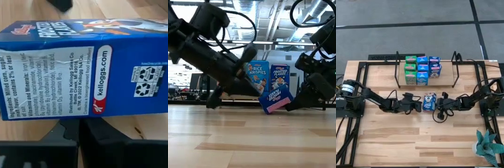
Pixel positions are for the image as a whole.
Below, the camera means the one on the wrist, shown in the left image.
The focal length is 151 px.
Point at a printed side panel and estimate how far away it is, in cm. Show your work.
Position in the image: (65, 101)
Opposite edges: (1, 84), (90, 81)
Size in pixels = √((90 - 1)² + (84 - 81)²) = 89 px
Actual size ≈ 3.9 cm
Distance from the camera = focal length · actual size / size in pixels = 151 · 3.9 / 89 = 6.6 cm
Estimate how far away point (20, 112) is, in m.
0.07
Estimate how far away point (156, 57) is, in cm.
6.6
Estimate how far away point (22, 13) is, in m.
0.18
